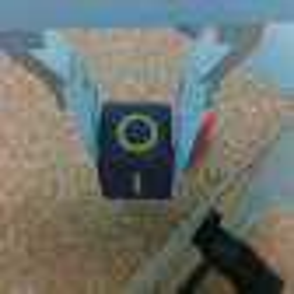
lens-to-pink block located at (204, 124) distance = 0.244m
